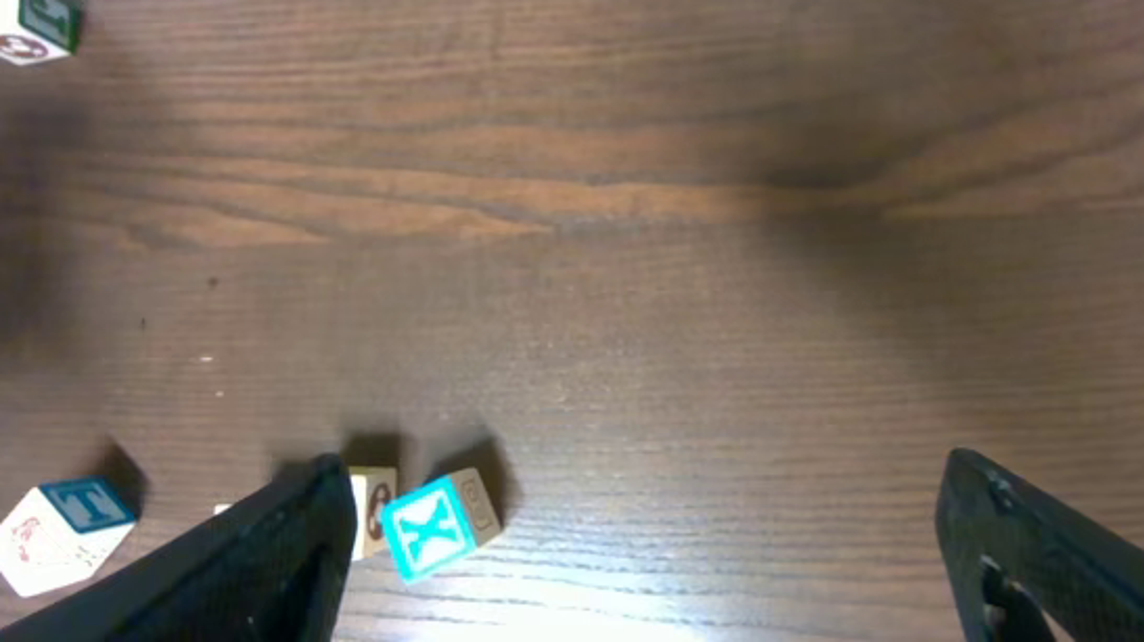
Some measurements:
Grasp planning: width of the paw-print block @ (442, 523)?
0.038 m.
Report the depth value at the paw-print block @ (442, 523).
0.246 m.
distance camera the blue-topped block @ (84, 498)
0.282 m.
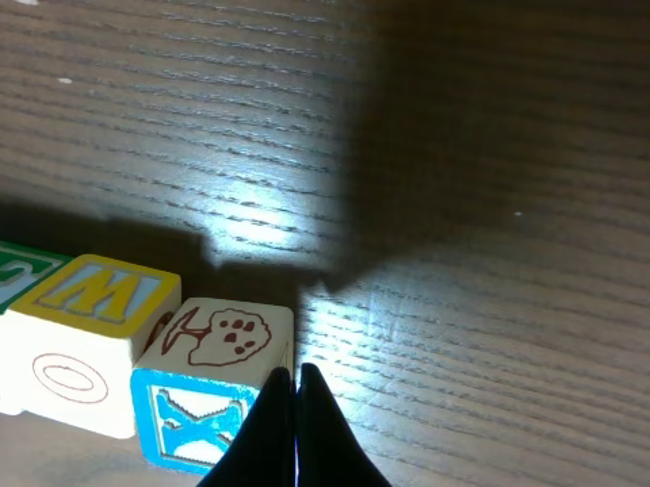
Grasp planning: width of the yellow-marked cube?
0.030 m.
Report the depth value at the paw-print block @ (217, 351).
0.099 m.
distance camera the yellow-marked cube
0.098 m.
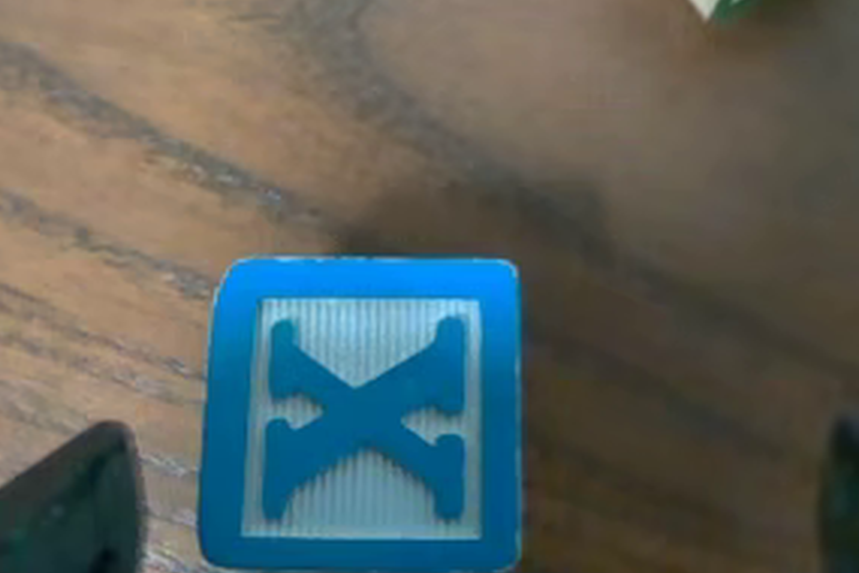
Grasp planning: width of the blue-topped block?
0.029 m.
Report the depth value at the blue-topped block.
0.093 m.
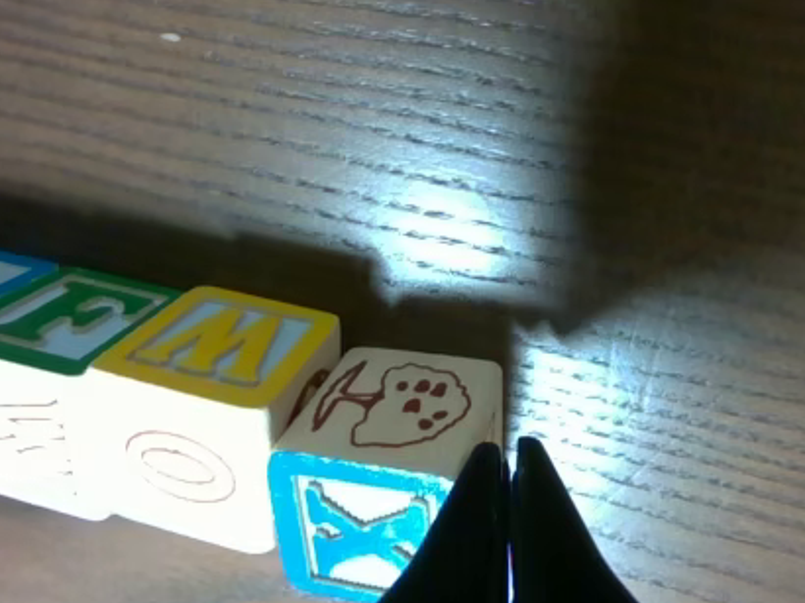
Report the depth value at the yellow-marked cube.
0.096 m.
